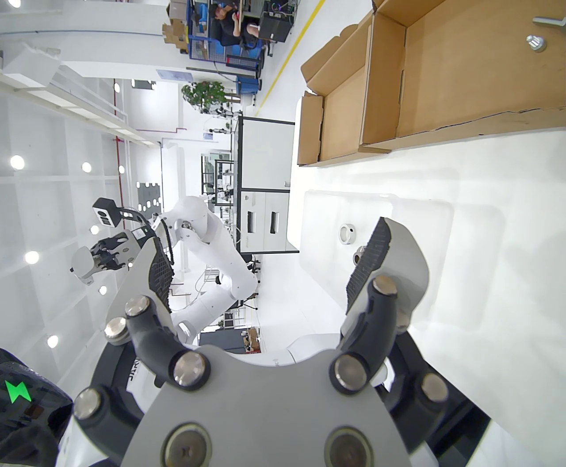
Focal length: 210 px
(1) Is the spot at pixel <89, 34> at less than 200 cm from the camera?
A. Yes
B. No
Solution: B
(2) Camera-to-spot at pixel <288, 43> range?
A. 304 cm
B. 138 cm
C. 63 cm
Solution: A
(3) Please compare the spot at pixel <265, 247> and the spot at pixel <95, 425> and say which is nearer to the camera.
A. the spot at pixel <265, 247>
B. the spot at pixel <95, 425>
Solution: B
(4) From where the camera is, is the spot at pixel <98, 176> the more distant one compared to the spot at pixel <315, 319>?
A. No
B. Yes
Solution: B
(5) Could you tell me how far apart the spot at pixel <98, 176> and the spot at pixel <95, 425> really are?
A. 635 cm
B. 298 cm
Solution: A
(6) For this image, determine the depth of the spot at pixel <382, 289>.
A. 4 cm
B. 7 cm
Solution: B
